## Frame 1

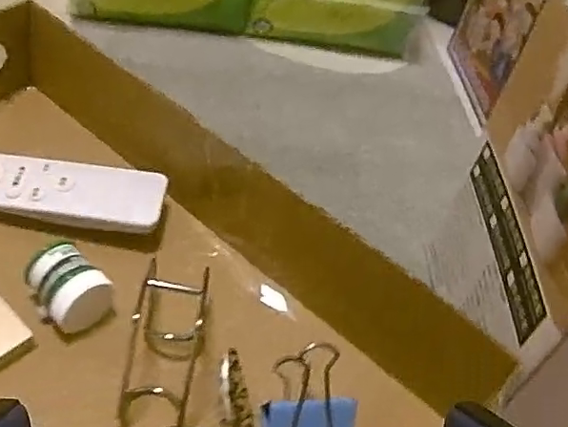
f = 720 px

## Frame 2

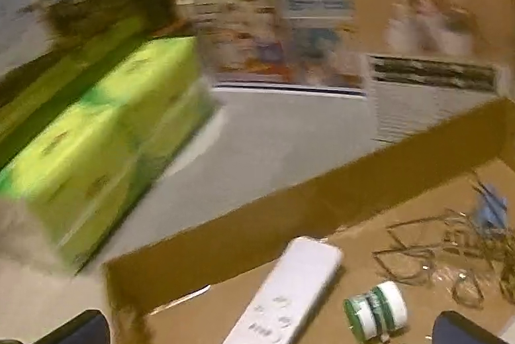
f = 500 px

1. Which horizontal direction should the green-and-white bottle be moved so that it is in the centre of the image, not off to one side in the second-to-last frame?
right
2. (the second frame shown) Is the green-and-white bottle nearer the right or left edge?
right
